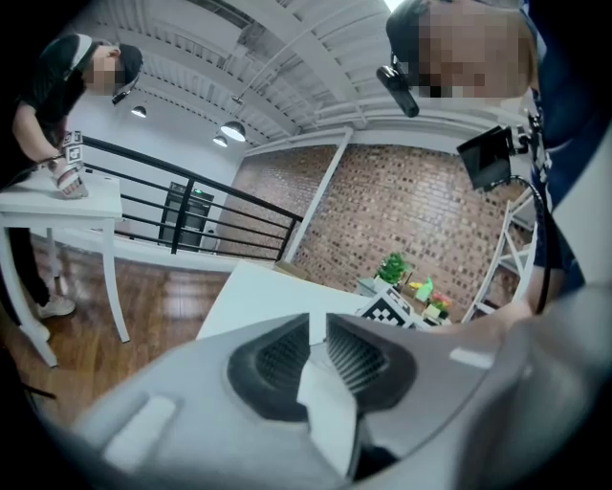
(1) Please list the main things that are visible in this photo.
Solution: The photo shows two people, white tables, a black railing, a brick wall, hanging lamps, a small green plant and a gripper.
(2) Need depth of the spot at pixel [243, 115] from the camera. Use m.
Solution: 2.83 m
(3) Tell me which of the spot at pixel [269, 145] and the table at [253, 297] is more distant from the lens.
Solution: the spot at pixel [269, 145]
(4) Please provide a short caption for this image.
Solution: A gripper's view of two people working at white tables in a room with a brick wall and a wooden floor.
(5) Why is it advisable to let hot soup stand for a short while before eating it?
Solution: Letting it stand allows the soup to cool, so that it is less likely to burn the mouth.
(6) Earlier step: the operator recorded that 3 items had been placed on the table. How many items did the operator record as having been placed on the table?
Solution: 3 items
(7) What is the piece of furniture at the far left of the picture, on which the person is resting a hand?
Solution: A white table
